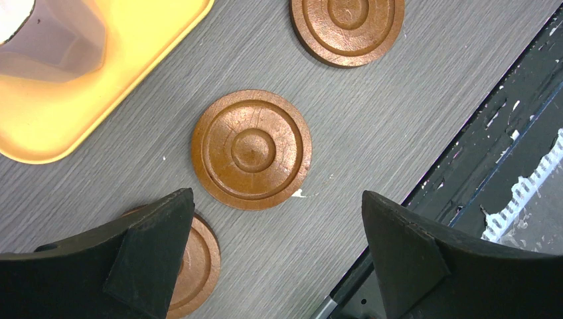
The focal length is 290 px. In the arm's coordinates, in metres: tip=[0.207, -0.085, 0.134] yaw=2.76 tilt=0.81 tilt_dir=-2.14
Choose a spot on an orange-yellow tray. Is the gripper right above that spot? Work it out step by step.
Orange-yellow tray: pixel (52, 113)
Going straight down, the gripper lands at: (254, 170)
Error right in the picture ≈ -0.164 m
Error up in the picture ≈ 0.051 m
Picture right, in the arm's axes = (cos(yaw), sin(yaw)) = (cos(2.76), sin(2.76)) = (-0.928, 0.372)
Picture up, in the arm's axes = (-sin(yaw), cos(yaw)) = (-0.372, -0.928)
Move = error right × picture right + error up × picture up = -0.164 × (-0.928, 0.372) + 0.051 × (-0.372, -0.928) = (0.133, -0.108) m
New position = tip + move = (0.207, -0.085) + (0.133, -0.108) = (0.340, -0.193) m
Distance to move = √(0.133² + (-0.108)²) = 0.171 m
Lined up (within 0.02 m)? 0.171 ≥ 0.02, so no
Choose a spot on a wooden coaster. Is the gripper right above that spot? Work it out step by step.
Wooden coaster: pixel (251, 141)
Going straight down, the gripper lands at: (254, 170)
Error right in the picture ≈ -0.002 m
Error up in the picture ≈ 0.027 m
Picture right, in the arm's axes = (cos(yaw), sin(yaw)) = (cos(2.76), sin(2.76)) = (-0.928, 0.372)
Picture up, in the arm's axes = (-sin(yaw), cos(yaw)) = (-0.372, -0.928)
Move = error right × picture right + error up × picture up = -0.002 × (-0.928, 0.372) + 0.027 × (-0.372, -0.928) = (-0.008, -0.026) m
New position = tip + move = (0.207, -0.085) + (-0.008, -0.026) = (0.199, -0.111) m
Distance to move = √((-0.008)² + (-0.026)²) = 0.027 m
Lined up (within 0.02 m)? 0.027 ≥ 0.02, so no
